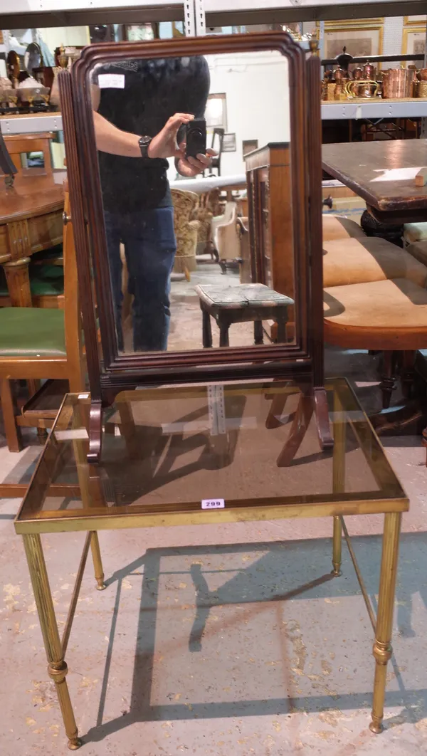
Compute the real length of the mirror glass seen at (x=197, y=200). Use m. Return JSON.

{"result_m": 0.47}

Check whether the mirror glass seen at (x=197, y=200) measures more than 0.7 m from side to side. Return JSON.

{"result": false}

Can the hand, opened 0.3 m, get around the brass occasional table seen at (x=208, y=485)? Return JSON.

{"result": false}

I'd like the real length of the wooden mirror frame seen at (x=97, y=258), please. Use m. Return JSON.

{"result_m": 0.55}

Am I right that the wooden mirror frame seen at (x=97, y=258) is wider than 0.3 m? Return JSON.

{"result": true}

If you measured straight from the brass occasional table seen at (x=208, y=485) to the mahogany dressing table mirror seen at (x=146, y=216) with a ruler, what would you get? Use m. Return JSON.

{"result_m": 0.44}

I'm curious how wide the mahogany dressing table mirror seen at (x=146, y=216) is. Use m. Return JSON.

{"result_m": 0.40}

